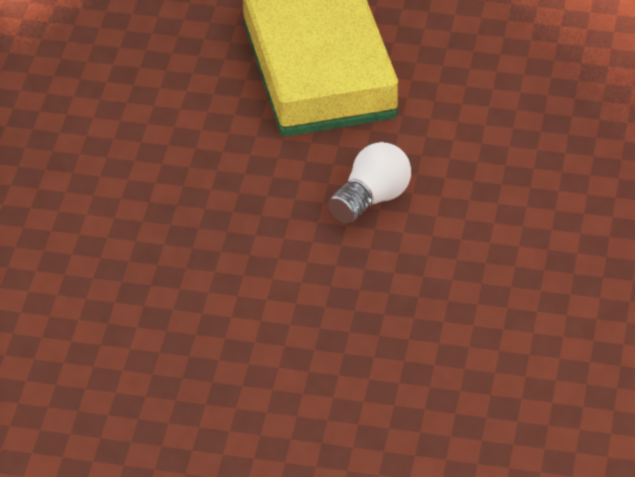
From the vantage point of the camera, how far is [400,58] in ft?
4.782

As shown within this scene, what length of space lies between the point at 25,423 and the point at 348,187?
0.690ft

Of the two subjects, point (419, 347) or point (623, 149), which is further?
point (623, 149)

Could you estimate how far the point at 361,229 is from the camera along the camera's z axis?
136.0 centimetres

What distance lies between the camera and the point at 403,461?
1246 millimetres

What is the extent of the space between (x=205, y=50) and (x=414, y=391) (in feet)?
0.913

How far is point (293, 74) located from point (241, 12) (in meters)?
0.094

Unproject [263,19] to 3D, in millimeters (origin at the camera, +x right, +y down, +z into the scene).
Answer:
(-29, -119, 1441)

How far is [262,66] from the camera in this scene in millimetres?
1435

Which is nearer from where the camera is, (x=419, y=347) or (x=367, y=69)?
(x=419, y=347)

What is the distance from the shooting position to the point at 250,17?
57.04 inches

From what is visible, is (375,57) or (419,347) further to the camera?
(375,57)

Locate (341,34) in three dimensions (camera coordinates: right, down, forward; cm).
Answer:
(1.3, -11.0, 143.1)

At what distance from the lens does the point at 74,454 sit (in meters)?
1.252

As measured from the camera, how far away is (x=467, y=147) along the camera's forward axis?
4.606ft

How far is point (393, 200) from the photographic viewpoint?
137.5 cm

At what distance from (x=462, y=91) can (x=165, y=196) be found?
17.7 centimetres
